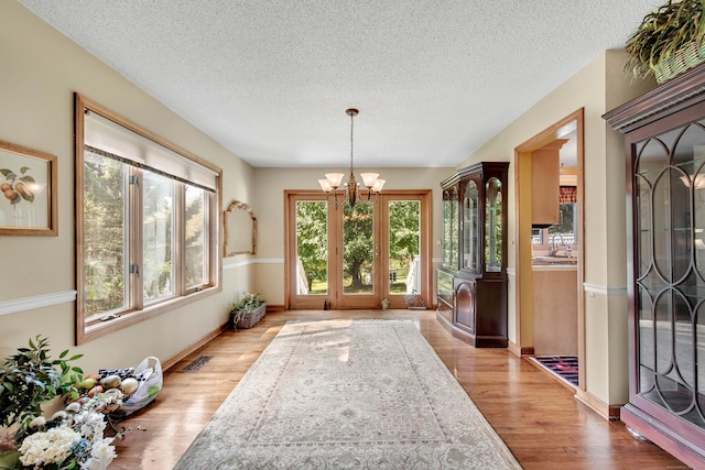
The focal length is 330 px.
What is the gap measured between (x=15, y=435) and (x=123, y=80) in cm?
243

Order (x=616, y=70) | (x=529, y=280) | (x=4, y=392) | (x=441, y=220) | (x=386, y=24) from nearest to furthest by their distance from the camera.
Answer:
(x=4, y=392) → (x=386, y=24) → (x=616, y=70) → (x=529, y=280) → (x=441, y=220)

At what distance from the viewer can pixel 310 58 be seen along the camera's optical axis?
92.8 inches

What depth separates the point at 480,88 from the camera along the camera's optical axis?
111 inches

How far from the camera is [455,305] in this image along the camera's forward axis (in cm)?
432

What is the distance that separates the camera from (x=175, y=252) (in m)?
3.63

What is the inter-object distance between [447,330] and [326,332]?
5.39 ft

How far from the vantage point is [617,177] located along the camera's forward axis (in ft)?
7.71

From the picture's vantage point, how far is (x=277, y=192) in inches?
235

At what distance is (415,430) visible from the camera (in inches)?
84.1

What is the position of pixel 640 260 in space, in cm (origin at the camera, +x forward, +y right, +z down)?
(212, 183, 16)

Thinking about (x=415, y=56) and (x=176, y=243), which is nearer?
(x=415, y=56)

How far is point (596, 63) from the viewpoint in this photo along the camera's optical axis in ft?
7.89

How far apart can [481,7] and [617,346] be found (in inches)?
93.8

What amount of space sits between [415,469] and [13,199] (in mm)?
2606

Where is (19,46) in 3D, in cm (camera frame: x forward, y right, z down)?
(183, -184, -104)

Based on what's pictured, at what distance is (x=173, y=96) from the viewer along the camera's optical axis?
300 cm

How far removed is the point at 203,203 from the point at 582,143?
4.03 metres

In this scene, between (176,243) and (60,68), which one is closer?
(60,68)

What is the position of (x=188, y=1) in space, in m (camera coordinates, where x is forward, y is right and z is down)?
(1.80, -0.89, -1.27)

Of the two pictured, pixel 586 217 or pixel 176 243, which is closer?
pixel 586 217

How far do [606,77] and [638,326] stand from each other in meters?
1.71

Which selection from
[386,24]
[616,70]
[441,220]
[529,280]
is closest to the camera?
[386,24]
